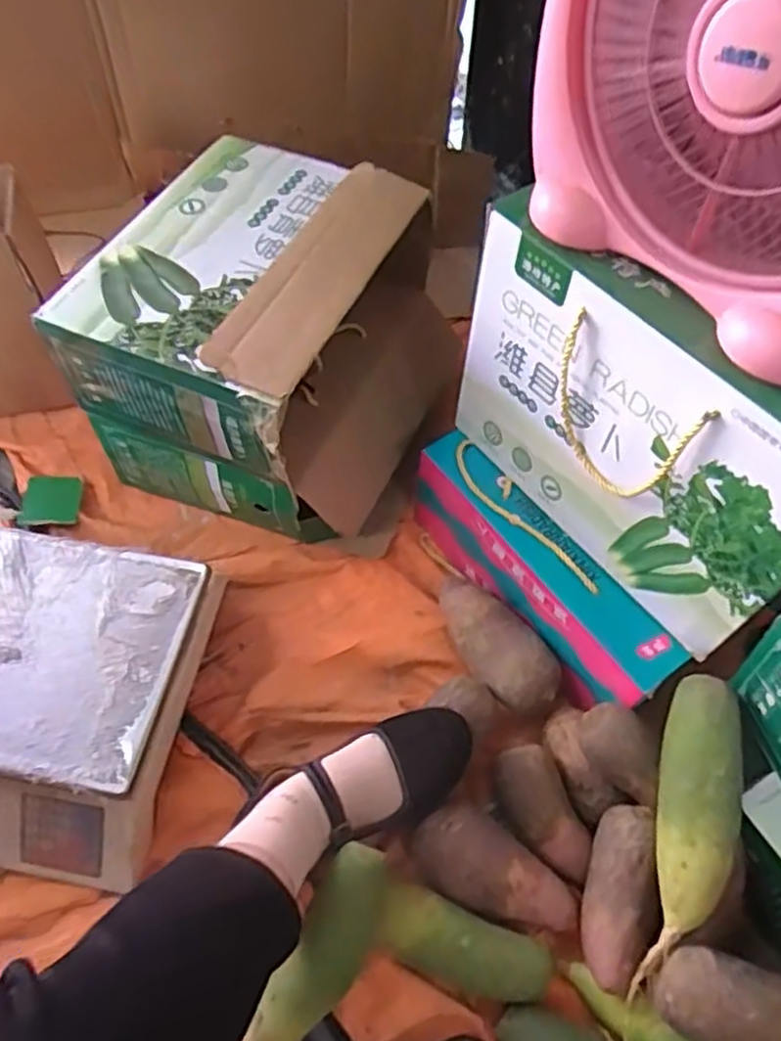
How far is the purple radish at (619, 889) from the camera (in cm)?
59.7
